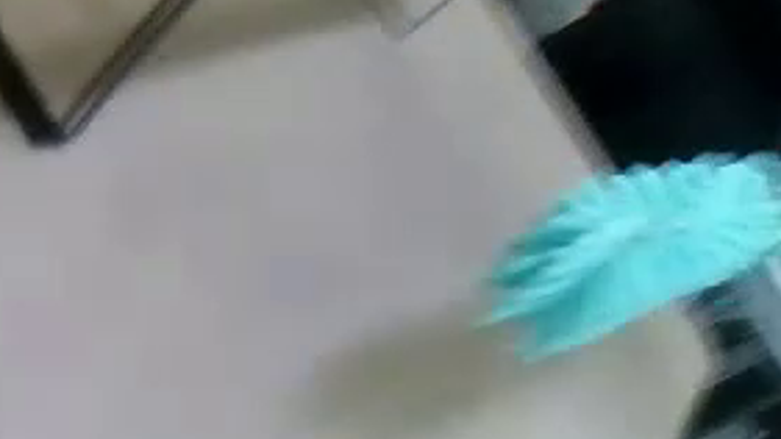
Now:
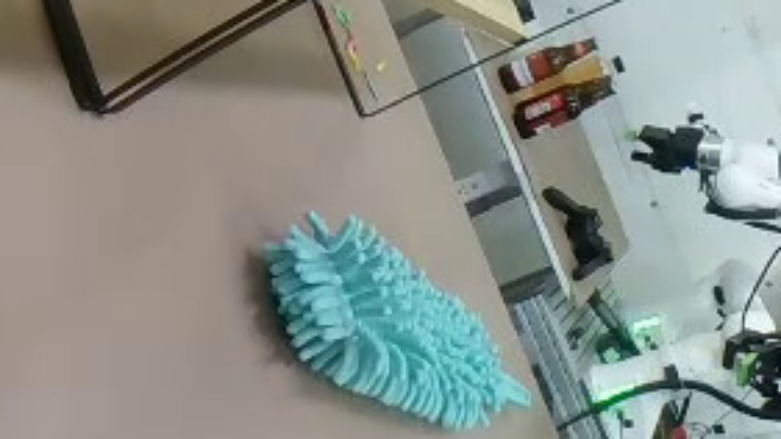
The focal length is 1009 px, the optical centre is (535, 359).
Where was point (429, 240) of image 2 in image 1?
[499, 153]
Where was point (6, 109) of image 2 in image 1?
out of view
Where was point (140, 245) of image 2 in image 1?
[124, 264]
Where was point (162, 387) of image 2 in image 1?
[165, 404]
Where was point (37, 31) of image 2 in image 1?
out of view
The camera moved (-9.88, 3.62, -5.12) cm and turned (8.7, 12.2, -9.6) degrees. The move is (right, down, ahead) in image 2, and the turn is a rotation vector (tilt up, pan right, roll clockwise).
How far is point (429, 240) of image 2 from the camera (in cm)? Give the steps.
In image 1: (499, 153)
Lens distortion: small
Without the rotation = (499, 153) rotated by (-8.7, -12.2, 9.6) degrees = (305, 284)
Parallax in x = 305 − 429 = -124 px
Pixels from centre = 305 − 535 = -230 px
Depth = (focal length × move right − pixels from centre × move ahead) ÷ parallax = (1009 × (-9.88) − (-230) × (-5.12)) ÷ (-124) = (-9968.92 − 1177.6) ÷ (-124) = -11146.52 ÷ (-124) = 89.9 cm
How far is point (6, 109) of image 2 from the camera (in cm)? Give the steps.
In image 1: out of view, so can't triangulate
Estimated depth ≈ 40.7 cm
